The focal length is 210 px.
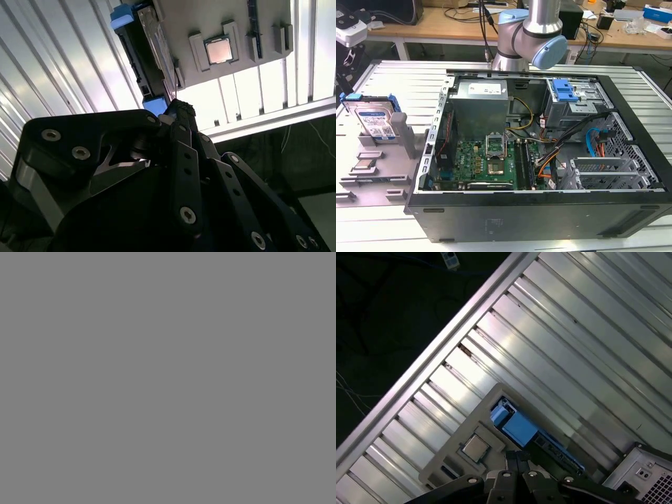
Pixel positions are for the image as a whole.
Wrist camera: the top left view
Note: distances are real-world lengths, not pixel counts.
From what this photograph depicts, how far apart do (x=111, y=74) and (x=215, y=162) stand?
0.922 feet

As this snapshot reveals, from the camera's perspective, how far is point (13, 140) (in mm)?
417

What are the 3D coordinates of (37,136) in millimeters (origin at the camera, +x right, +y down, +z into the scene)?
(-43, 4, 69)

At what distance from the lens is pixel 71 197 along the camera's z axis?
0.222ft

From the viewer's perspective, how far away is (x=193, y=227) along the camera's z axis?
0.06 metres

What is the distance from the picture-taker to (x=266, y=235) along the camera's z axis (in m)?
0.07

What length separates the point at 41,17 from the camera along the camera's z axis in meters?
0.29

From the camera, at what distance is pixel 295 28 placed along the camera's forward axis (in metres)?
0.29

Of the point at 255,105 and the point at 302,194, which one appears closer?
the point at 255,105

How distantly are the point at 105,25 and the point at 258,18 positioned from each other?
20.8 centimetres

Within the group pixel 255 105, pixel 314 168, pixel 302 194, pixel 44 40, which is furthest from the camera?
pixel 302 194

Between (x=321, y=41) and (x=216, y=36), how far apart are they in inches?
6.16

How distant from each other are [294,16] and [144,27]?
0.24 metres

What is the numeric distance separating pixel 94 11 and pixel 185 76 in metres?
0.16

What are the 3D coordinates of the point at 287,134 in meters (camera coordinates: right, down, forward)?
(0.783, 0.063, 1.345)

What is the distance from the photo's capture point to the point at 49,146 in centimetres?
6.8

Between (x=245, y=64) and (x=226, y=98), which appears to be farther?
(x=226, y=98)

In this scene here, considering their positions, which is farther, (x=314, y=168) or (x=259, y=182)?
(x=314, y=168)

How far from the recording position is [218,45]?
291 mm

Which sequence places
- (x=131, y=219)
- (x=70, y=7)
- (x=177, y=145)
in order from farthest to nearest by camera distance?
(x=70, y=7)
(x=177, y=145)
(x=131, y=219)

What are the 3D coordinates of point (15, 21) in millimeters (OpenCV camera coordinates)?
(-219, -150, 297)

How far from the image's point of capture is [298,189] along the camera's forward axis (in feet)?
5.25

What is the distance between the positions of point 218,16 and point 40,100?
325mm
